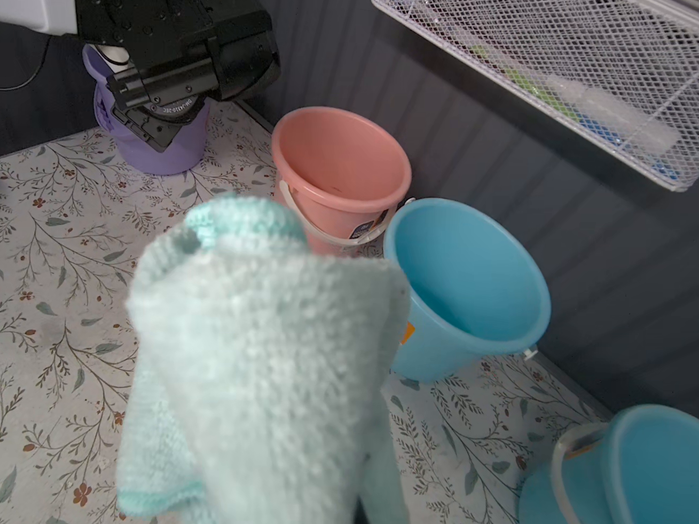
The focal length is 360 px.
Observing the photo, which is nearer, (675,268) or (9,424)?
(9,424)

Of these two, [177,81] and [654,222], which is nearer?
[177,81]

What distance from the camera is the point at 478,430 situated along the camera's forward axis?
1.869ft

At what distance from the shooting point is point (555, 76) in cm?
41.3

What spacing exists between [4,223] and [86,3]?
1.572ft

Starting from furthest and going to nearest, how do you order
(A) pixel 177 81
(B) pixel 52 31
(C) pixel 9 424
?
(C) pixel 9 424
(A) pixel 177 81
(B) pixel 52 31

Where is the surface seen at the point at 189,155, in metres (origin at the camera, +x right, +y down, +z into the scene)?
(-0.302, -0.187, 0.632)

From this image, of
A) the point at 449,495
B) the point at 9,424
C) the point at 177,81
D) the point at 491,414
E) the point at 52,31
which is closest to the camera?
the point at 52,31

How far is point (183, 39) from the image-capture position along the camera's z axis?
0.767 feet

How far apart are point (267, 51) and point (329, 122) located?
0.304 metres

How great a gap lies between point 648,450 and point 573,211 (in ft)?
0.937

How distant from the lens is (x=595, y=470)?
0.430 m

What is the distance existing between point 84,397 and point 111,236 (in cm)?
23.7

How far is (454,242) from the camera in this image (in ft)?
1.864

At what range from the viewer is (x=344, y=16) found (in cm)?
61.7

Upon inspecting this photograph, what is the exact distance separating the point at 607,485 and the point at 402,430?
8.86 inches

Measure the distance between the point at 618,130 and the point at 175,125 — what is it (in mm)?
447

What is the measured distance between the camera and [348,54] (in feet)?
2.127

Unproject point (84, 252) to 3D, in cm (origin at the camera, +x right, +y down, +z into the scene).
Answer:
(-40.7, -1.3, 50.6)

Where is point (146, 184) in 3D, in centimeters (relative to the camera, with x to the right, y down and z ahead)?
(-37.5, -13.2, 61.2)

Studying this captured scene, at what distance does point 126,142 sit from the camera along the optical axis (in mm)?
582

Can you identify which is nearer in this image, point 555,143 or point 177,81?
point 177,81

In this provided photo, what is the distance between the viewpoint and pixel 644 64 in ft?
1.221
